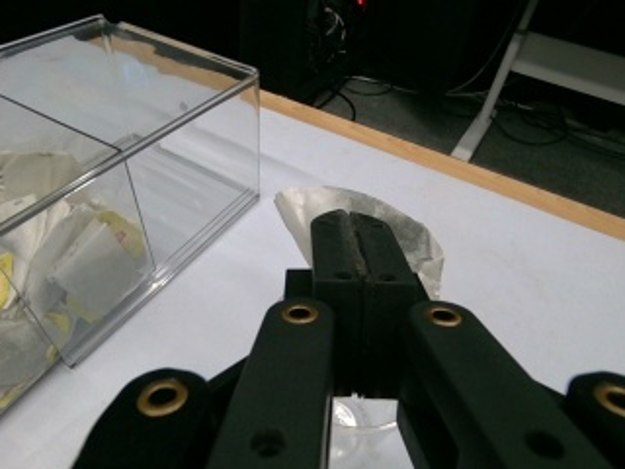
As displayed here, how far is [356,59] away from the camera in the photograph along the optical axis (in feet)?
6.230

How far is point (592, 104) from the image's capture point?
1801mm

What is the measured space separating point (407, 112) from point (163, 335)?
1.708m

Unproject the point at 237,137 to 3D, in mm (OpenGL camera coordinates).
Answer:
(-52, 67, -293)

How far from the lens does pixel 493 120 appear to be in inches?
70.74

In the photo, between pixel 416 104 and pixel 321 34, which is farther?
pixel 416 104

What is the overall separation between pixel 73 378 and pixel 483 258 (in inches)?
11.57

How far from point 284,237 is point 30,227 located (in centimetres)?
18.0

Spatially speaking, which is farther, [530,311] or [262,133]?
[262,133]

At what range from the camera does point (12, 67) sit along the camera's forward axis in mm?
287

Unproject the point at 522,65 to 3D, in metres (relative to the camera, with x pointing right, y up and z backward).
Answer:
(0.764, 0.615, -1.537)

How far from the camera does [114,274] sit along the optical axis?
0.247 m

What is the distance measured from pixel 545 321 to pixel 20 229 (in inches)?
12.49

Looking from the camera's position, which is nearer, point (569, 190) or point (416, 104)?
point (569, 190)

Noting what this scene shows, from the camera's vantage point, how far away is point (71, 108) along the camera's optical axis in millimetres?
340

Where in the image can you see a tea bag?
(405, 233)

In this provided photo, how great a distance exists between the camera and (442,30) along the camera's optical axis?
1493 mm

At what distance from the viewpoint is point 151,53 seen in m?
0.325
